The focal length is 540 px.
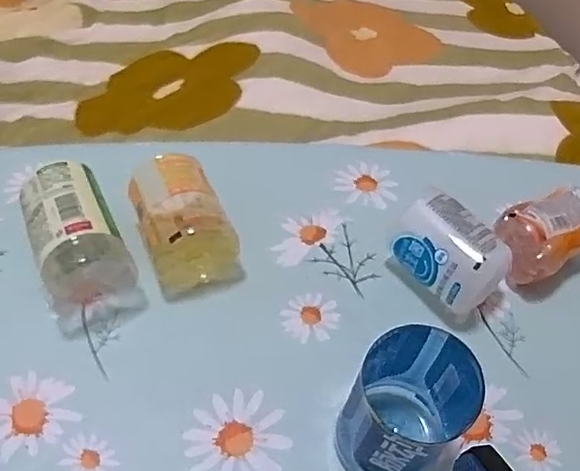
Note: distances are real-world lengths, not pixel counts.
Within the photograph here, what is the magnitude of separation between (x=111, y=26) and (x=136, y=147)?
0.657 m

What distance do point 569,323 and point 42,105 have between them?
81.3 cm

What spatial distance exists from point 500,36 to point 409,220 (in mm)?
875

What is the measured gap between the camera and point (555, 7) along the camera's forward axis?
1234mm

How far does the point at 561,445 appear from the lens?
1.040ft

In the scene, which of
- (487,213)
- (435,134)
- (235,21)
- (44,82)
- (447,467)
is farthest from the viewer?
(235,21)

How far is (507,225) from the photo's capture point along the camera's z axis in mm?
386

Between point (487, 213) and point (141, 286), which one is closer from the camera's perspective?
point (141, 286)

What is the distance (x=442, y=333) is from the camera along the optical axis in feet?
0.895

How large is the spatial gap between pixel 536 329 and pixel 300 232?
0.198 meters

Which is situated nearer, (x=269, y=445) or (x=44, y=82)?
(x=269, y=445)

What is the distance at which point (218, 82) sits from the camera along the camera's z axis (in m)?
0.825

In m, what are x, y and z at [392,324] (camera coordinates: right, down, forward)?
(0.072, 0.061, 0.371)

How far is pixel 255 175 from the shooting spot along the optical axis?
0.457 metres

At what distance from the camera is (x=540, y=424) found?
0.327m

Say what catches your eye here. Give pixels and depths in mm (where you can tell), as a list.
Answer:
- floral quilt (229, 35): 910 mm
- daisy-print tablecloth (194, 369): 337 mm
- blue see-through cup (407, 409)

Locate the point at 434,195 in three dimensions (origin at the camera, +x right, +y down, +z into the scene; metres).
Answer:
(0.102, -0.029, 0.374)

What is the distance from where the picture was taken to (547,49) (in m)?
1.003
